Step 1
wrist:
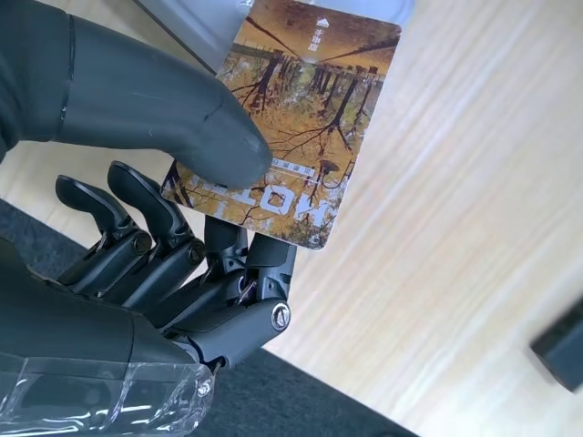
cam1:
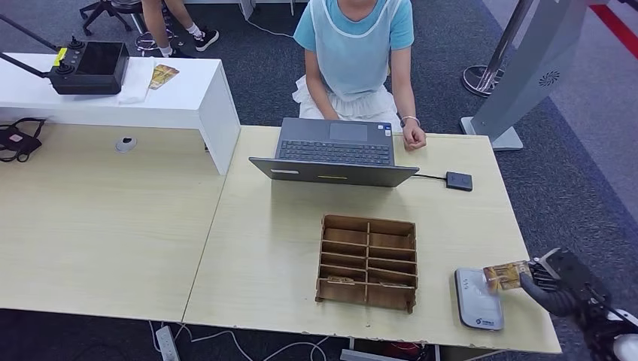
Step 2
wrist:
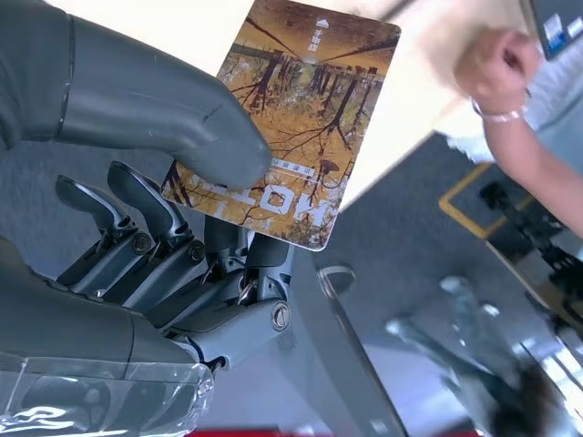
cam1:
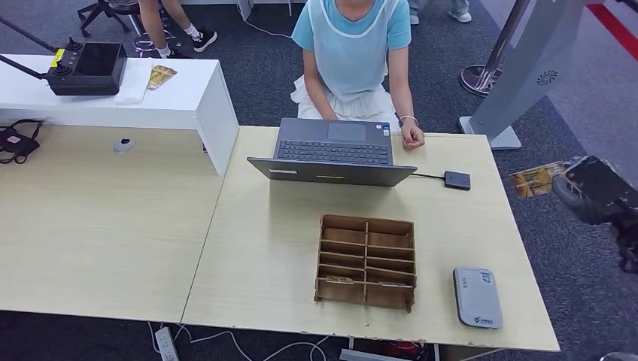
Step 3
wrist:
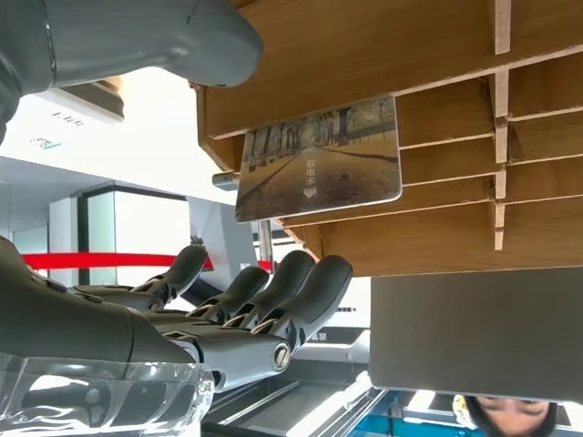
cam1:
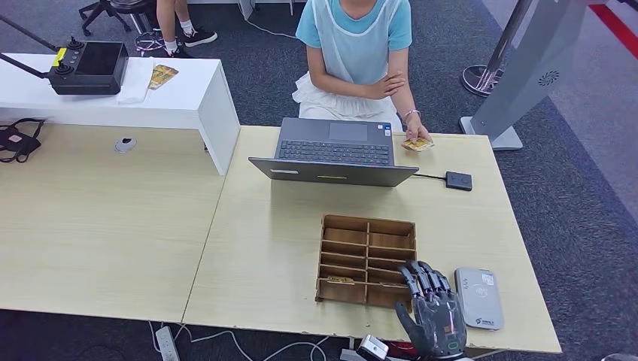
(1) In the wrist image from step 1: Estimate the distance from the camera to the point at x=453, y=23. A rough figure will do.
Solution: Close to 0.22 meters.
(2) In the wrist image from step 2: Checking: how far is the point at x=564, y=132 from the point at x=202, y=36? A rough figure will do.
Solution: Best guess: 0.76 meters.
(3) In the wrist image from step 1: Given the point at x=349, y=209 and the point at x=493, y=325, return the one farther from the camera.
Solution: The point at x=493, y=325 is further.
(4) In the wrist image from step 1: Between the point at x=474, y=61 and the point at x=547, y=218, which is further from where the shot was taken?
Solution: It would be the point at x=547, y=218.
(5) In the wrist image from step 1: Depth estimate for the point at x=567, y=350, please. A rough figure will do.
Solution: 0.29 meters or so.
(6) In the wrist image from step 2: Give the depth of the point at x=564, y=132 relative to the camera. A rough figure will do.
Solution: About 0.81 meters.
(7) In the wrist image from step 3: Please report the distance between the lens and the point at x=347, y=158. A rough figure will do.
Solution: Maybe 0.12 meters.
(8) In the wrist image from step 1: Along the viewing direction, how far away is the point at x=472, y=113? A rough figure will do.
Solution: I'd say 0.23 meters.
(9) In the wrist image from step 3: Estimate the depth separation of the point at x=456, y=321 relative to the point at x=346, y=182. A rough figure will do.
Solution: 0.19 meters farther.
